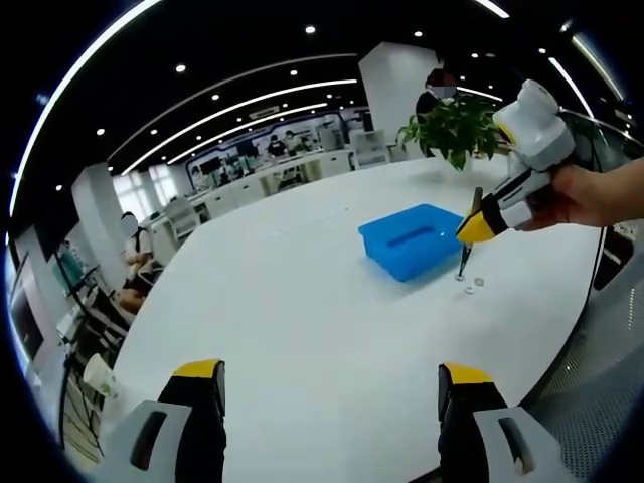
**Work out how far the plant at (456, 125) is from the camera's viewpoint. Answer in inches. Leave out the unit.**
18.6

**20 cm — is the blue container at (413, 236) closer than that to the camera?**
no

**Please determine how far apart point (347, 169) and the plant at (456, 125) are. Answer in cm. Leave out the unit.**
226.4

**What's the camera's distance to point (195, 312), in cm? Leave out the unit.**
35.5

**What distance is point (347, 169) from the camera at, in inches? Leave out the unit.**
101.9

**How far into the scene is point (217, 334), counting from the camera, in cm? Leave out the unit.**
29.3

